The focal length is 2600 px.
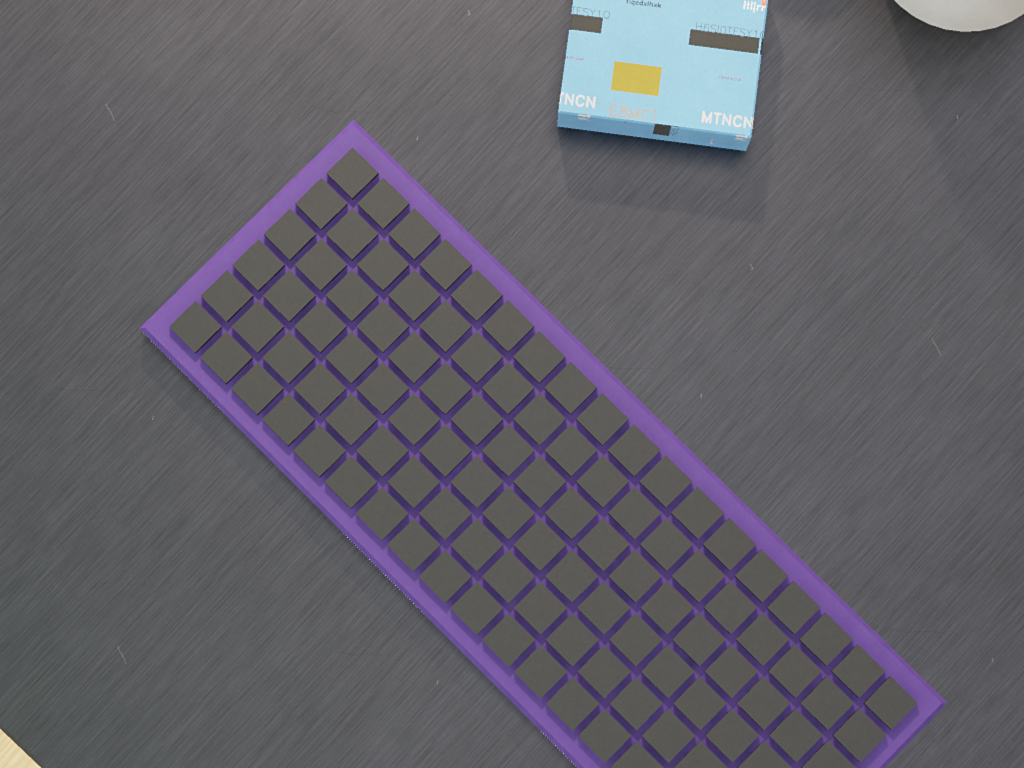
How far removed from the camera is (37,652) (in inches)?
43.99

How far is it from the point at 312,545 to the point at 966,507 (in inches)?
11.14

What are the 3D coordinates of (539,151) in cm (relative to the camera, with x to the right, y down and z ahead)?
(1.2, -10.2, 114.6)

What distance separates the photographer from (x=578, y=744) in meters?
1.098

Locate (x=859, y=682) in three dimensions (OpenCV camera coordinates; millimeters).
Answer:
(147, 126, 1099)

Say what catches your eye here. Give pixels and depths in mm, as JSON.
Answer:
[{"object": "keyboard", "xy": [525, 489], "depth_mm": 1109}]

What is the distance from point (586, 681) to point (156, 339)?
0.236 m

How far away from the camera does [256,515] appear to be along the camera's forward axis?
3.691 feet

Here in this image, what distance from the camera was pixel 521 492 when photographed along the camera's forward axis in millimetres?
1112

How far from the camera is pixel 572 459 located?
1111 millimetres

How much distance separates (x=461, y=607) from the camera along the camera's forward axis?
1.103 meters

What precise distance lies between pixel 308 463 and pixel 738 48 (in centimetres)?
25.7

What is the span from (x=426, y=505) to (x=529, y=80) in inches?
7.67

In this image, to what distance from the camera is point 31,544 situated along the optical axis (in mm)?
1123

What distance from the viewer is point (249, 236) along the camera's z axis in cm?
112.7
